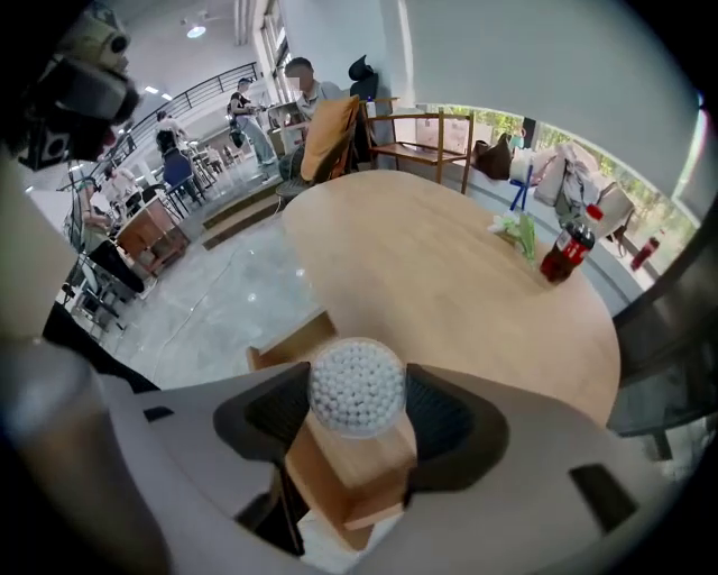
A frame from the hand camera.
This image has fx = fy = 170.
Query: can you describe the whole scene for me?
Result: a gripper is holding a round container filled with small white balls, next to a light wooden table with a cola bottle and a green and white item on it. behind the table there are wooden chairs, a window ledge with bags and clothes, and a person sitting down. off to the left, several more people are standing or sitting around a bright room with a shiny grey floor.
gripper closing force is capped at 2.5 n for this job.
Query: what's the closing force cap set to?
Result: it's capped at 2.5 n.
Query: closer to camera: the surface at (368,128) or the point seen at (291,344)?
Result: point seen at (291,344)
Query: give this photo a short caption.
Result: a gripper holds a tub of little white balls beside a wooden table.
Query: Which sits in front relative to the camera, the surface at (248,242) or the surface at (358,228)?
Result: surface at (358,228)
Query: distance camera the surface at (257,292)
Measure in meters.
Result: 0.945
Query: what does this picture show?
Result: it shows a wide, fisheye-style view of a gripper holding a container of white balls near a wooden table in a busy indoor space.
Query: Is the surface at (395,208) or is the surface at (297,275) the farther one from the camera?
Result: surface at (297,275)
